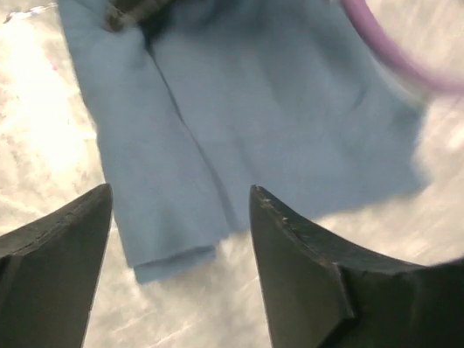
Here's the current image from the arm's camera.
<question>Give me the fingertip distance to the t-shirt @ (280, 100). Measure in centimetres.</question>
<answer>The distance separating the t-shirt @ (280, 100) from the fingertips is 17 centimetres.</answer>
